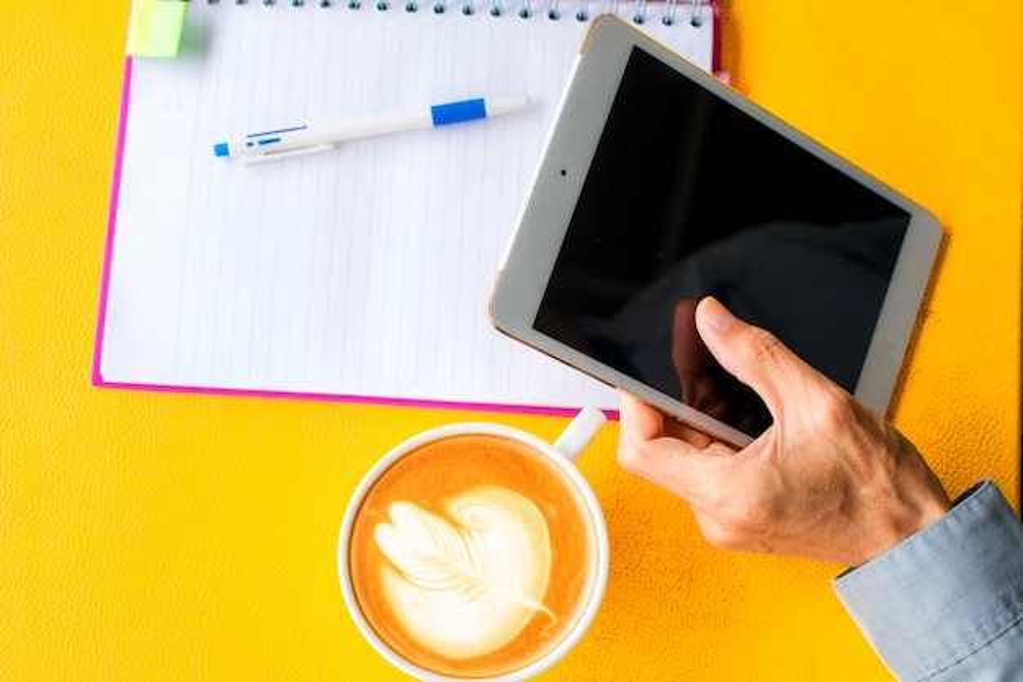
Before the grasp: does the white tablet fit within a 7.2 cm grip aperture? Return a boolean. False
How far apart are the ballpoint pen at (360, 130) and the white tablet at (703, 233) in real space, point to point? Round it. Around 18 cm.
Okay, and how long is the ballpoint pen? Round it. Around 16 cm.
